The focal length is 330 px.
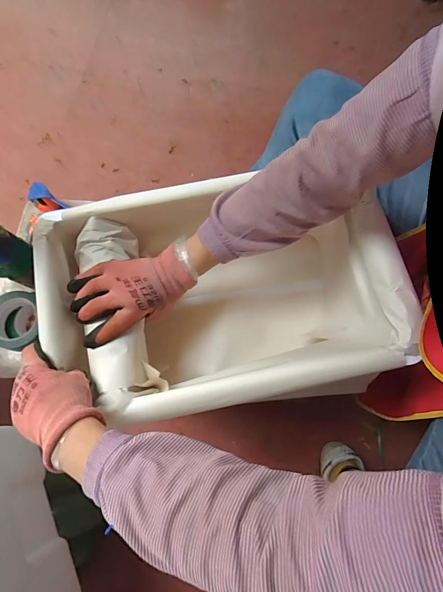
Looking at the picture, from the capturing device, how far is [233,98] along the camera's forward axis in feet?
3.713

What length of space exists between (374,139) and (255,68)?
43.18 inches

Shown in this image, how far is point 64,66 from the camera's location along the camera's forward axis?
111.9 centimetres

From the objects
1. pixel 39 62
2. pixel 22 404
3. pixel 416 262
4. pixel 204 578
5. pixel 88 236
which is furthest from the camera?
pixel 39 62

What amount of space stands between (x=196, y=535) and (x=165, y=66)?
1.324 m

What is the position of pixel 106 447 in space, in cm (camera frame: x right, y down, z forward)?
(-10.9, 14.2, 31.0)

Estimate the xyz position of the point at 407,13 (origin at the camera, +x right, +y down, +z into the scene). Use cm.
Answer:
(69.1, -104.7, 122.1)

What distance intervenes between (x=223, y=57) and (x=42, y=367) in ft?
4.066

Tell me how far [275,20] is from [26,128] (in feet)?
3.192

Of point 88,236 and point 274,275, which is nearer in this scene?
point 88,236

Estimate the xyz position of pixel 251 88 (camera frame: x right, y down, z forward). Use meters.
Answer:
(0.103, -0.721, 1.142)

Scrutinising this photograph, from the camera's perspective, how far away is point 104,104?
1094mm

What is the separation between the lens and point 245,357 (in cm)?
53.0

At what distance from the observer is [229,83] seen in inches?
44.82

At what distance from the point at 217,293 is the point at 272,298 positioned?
0.100 meters

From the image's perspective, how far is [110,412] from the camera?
388mm

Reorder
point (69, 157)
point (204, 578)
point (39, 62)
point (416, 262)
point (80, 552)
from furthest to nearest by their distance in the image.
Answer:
point (39, 62), point (69, 157), point (80, 552), point (416, 262), point (204, 578)

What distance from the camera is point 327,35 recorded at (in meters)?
1.186

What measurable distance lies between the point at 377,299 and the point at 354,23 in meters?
1.309

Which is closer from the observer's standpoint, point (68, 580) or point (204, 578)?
point (204, 578)

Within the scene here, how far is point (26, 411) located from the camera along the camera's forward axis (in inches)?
14.07

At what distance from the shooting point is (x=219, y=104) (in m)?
1.118
